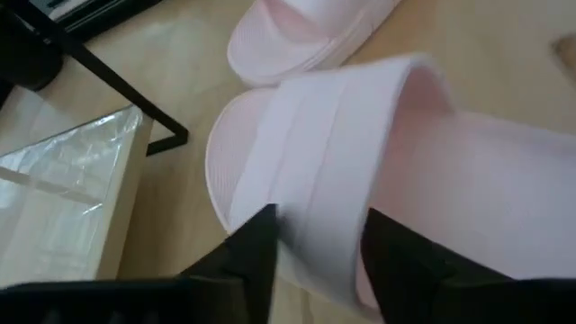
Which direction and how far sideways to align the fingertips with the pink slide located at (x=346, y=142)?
right by 0.3 in
